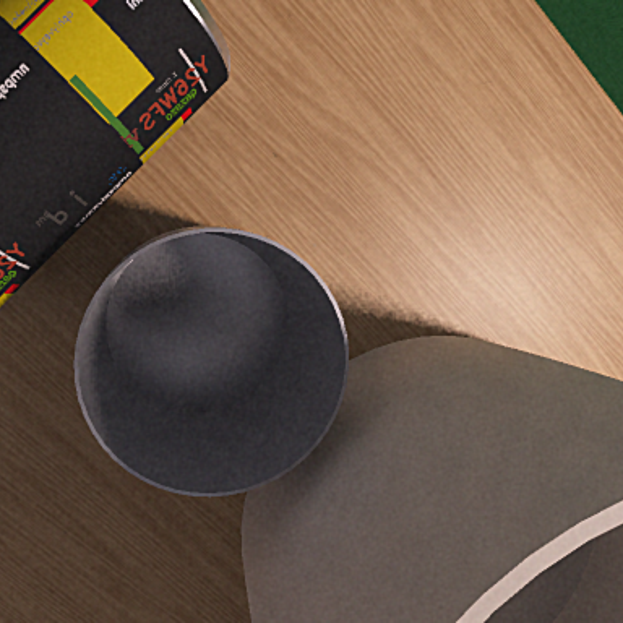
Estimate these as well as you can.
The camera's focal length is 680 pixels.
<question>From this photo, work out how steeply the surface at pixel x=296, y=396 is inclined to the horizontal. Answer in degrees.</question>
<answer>88</answer>
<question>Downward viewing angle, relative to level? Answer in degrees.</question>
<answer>74</answer>
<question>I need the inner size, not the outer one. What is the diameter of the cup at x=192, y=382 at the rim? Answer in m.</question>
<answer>0.08</answer>
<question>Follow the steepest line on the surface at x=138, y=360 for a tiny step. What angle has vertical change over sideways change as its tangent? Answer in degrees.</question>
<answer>0</answer>
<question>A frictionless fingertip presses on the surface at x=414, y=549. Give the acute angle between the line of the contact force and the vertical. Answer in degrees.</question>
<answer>89</answer>
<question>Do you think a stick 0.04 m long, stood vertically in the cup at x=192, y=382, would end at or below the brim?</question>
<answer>Yes</answer>
